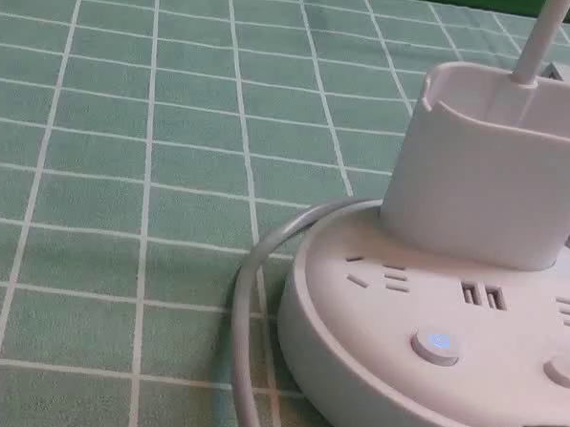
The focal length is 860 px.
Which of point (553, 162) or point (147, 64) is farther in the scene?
point (147, 64)

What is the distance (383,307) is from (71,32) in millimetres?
301

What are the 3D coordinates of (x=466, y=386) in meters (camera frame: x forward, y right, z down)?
(0.280, 0.057, 0.055)

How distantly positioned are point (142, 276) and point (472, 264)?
0.128 metres

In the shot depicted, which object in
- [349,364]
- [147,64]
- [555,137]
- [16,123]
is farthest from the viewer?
[147,64]

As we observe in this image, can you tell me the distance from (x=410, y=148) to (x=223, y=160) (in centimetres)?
12.5

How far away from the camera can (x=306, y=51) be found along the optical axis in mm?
555

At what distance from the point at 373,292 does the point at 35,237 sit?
0.141 meters

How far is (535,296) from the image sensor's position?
328 mm

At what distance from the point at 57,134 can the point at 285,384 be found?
18.6 centimetres

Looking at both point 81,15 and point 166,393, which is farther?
point 81,15

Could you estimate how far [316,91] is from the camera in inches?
20.21

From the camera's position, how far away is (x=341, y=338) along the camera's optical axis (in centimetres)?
29.1

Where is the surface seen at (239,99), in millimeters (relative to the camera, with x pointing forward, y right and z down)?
(486, -26, -63)

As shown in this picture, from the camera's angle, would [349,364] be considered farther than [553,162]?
No

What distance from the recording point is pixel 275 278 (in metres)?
0.359

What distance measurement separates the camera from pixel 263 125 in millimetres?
467

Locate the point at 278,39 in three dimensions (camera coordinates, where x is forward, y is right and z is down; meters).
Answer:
(0.564, -0.005, -0.111)

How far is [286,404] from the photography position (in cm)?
30.0

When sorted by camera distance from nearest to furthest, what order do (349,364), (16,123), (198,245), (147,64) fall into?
(349,364) < (198,245) < (16,123) < (147,64)

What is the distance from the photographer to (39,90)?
450mm

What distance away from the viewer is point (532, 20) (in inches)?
26.47

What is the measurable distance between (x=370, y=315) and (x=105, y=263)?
0.113 metres
